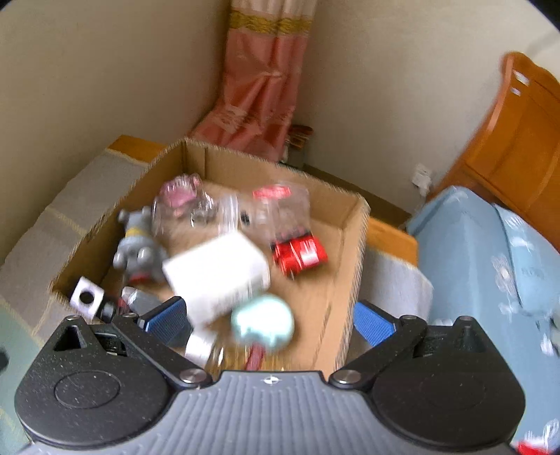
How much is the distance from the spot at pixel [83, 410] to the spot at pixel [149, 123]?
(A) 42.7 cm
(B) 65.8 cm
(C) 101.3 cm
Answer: B
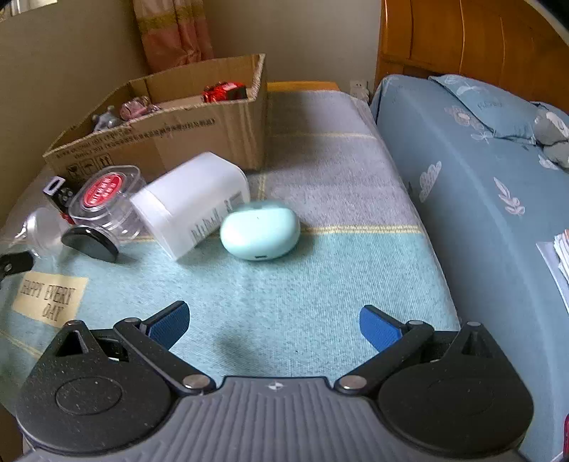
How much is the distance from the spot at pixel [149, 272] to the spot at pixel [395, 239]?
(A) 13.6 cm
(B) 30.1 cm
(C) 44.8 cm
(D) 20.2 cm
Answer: D
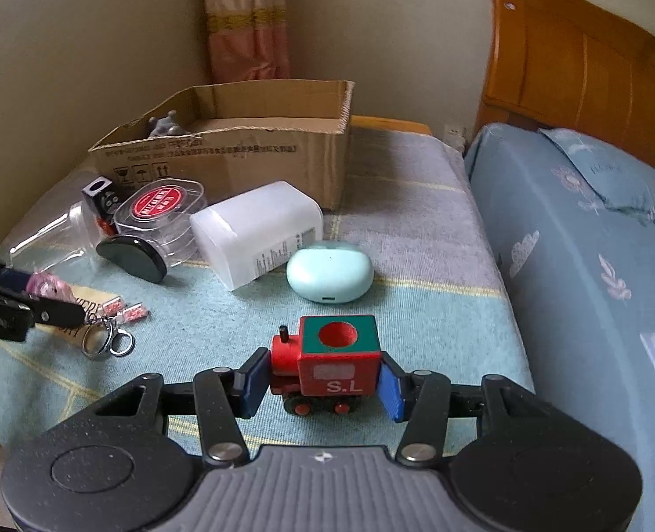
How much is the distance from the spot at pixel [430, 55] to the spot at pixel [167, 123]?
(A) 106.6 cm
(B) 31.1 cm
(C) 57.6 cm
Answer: A
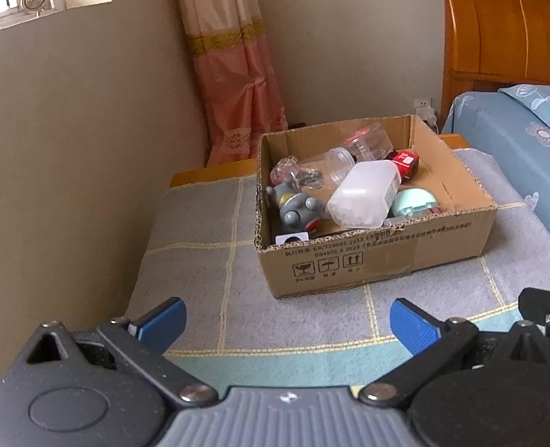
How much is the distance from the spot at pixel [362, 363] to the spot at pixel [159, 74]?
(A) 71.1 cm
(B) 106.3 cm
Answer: A
